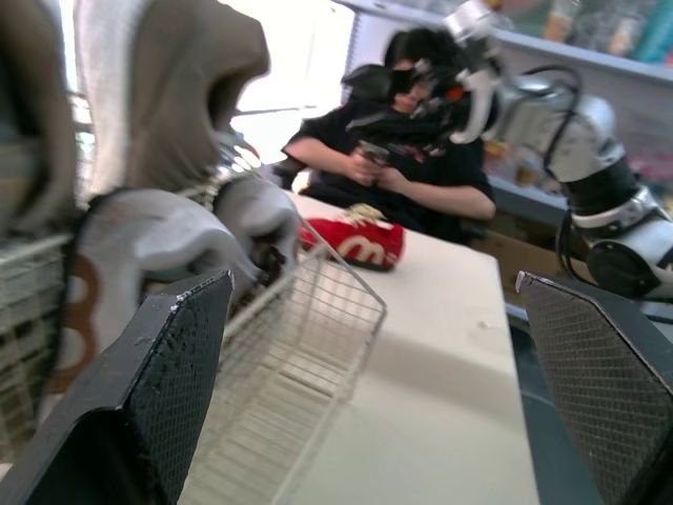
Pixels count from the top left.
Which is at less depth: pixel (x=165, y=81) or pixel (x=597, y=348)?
Pixel (x=597, y=348).
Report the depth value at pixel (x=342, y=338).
47.0 cm.
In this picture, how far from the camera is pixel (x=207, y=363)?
8.3 cm.
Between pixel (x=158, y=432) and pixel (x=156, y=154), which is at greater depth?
Pixel (x=156, y=154).
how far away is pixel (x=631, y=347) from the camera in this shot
6.3 cm.
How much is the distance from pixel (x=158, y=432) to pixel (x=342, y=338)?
41.5 cm.
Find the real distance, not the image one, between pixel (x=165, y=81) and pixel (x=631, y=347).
26.1 cm.
